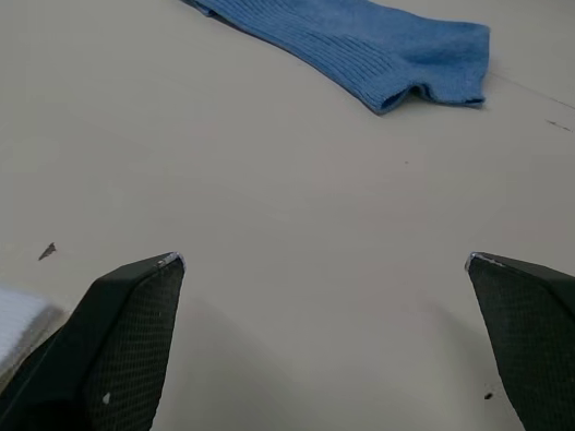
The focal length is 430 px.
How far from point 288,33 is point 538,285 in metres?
0.220

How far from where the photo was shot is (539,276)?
0.077 meters

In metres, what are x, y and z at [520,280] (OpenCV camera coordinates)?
(0.045, 0.013, 0.082)

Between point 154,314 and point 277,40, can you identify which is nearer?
point 154,314

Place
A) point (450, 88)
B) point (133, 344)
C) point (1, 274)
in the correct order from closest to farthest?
point (133, 344) → point (1, 274) → point (450, 88)

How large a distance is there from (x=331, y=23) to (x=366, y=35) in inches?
0.95

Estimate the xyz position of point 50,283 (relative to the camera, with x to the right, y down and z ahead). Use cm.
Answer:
(-7.6, 2.2, 13.6)

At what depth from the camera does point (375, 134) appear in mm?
210

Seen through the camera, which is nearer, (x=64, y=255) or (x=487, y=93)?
(x=64, y=255)

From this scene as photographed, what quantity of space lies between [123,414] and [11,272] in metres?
0.097

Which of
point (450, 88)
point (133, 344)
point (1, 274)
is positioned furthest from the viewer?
point (450, 88)

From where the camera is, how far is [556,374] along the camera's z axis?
0.070 metres

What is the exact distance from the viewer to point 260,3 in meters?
0.271

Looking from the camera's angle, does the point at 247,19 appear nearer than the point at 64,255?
No

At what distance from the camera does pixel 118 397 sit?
65 millimetres

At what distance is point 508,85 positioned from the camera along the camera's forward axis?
256 mm

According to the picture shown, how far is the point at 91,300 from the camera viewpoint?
0.231 feet

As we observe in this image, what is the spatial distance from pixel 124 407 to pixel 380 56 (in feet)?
0.734

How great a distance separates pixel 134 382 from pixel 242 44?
0.228 m

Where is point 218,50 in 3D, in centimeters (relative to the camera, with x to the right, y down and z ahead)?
(-4.0, -9.6, 25.1)

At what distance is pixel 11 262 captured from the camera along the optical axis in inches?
5.59

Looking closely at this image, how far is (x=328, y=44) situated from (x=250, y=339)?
18.7cm

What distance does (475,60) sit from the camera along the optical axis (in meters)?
0.240
